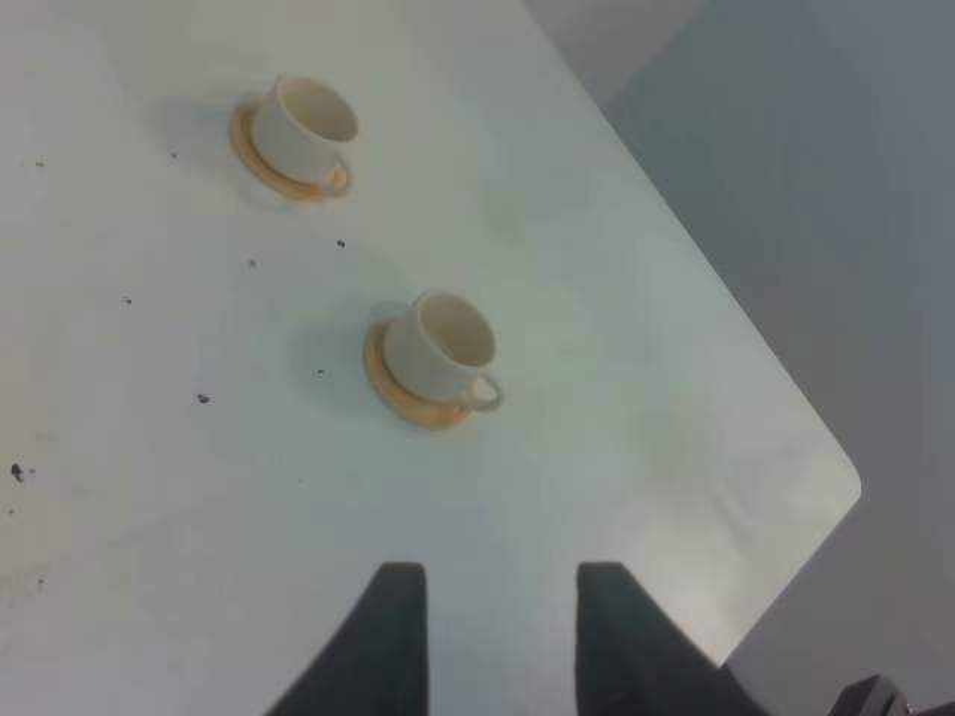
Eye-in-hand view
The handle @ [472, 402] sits 15.1 inches from the gripper's fingertips.
